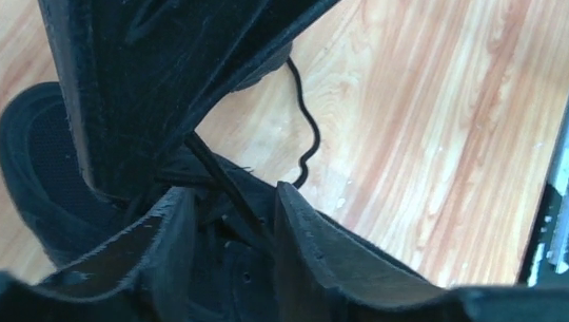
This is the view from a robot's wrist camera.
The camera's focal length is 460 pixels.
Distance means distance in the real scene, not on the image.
Calculate the distance from the spot at (x=312, y=167) to the spot at (x=453, y=157). Round it.
About 11 centimeters.

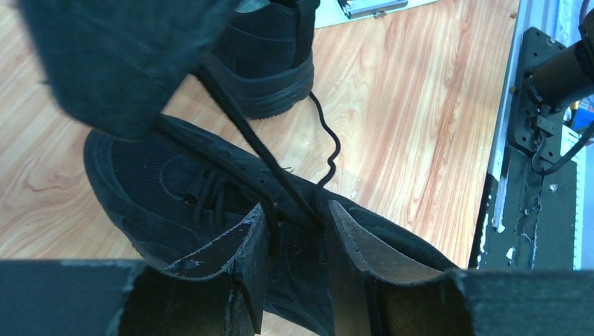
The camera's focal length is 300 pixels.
Calculate the distance from the spot at (x=522, y=227) to the spot at (x=471, y=164). Round it.
About 9 centimeters.

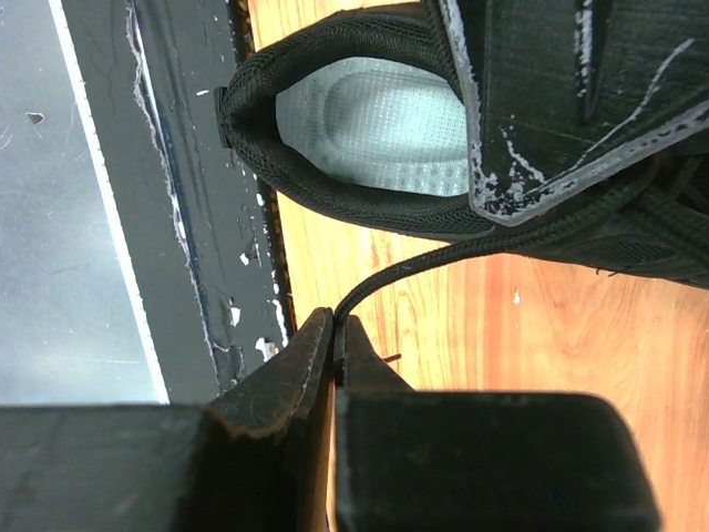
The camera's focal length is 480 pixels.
Calculate the distance from the spot at (x=473, y=311) to the spot at (x=645, y=214). Round it.
About 15 centimeters.

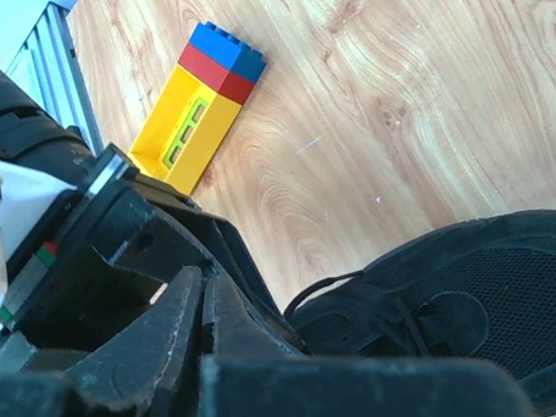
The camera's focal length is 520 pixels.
Calculate the distance from the spot at (x=279, y=116) to the spot at (x=526, y=60). Round it.
About 17 centimeters.

